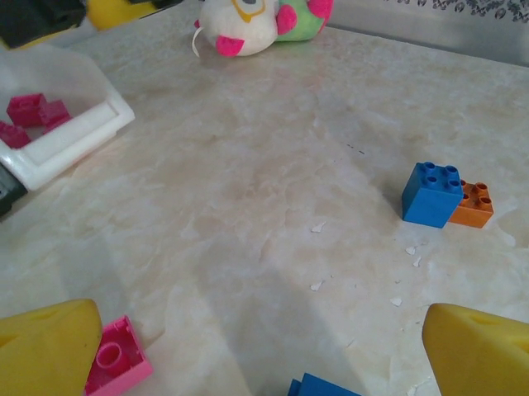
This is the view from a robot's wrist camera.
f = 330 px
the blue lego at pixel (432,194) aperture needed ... 44 mm
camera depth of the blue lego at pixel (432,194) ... 242 mm
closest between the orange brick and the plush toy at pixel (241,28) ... The orange brick
